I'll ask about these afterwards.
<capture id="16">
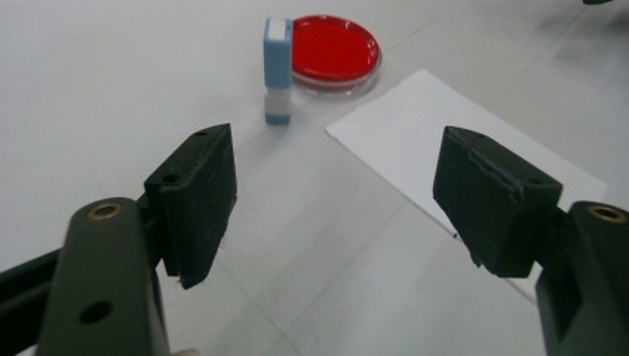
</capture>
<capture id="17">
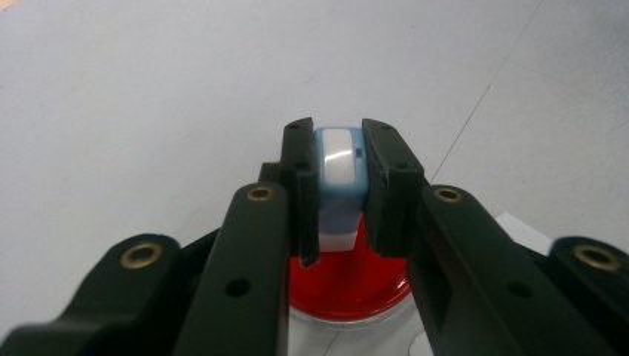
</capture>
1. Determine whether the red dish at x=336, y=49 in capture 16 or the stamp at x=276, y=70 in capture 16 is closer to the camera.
stamp
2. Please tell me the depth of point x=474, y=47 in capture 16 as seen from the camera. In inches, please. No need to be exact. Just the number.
11
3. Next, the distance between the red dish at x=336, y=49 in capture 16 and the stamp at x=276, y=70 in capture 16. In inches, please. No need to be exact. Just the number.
3
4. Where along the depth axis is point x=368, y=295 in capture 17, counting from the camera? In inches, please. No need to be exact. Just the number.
5
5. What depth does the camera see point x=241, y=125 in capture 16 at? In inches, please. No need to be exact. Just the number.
8
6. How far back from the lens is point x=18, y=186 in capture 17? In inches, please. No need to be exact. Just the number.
6
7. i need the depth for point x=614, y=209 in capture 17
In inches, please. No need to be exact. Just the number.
6
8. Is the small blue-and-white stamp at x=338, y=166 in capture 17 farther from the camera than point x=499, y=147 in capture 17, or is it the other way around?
point x=499, y=147 in capture 17
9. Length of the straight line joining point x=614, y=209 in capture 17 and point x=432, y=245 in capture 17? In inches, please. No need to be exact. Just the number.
5
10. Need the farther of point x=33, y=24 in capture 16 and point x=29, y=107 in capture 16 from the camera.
point x=33, y=24 in capture 16
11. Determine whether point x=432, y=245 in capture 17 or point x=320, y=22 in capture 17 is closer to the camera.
point x=432, y=245 in capture 17
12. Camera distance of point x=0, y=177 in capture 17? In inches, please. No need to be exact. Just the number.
6
